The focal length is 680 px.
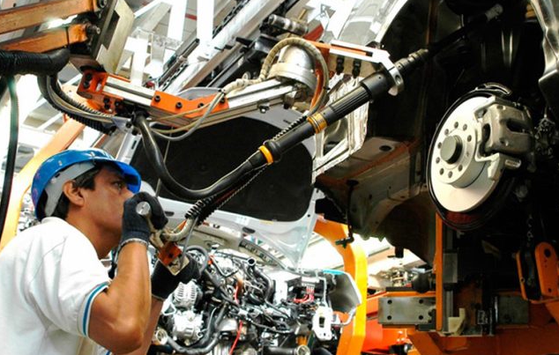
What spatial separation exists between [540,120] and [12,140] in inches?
70.2

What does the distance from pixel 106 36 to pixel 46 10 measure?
23 centimetres

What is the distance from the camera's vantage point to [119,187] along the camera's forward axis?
2.46 metres

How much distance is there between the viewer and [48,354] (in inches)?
76.5

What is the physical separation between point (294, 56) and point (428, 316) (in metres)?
1.42

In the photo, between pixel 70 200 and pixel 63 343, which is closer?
pixel 63 343

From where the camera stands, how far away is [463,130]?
2372 millimetres

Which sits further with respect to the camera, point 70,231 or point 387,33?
point 387,33

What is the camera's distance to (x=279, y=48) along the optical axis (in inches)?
104

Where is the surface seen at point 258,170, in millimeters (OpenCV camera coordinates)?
(-76, -26, 2497)

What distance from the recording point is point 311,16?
15.9ft

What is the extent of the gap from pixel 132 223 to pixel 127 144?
2.68 metres

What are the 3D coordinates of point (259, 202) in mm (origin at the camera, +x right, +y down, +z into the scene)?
(-146, 181, 4990)

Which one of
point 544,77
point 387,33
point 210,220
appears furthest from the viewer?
point 210,220

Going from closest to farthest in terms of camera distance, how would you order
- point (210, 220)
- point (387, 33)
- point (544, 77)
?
point (544, 77)
point (387, 33)
point (210, 220)

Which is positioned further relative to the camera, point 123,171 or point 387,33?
point 387,33

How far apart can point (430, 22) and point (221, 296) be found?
3.34m

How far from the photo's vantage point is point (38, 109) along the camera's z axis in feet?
33.6

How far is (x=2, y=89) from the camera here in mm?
2247

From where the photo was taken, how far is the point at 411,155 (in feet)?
10.3

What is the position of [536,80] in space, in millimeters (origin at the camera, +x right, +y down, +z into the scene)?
(1001, -378, 2640)

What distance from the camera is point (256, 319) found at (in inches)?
227

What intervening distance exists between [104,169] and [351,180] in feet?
4.77
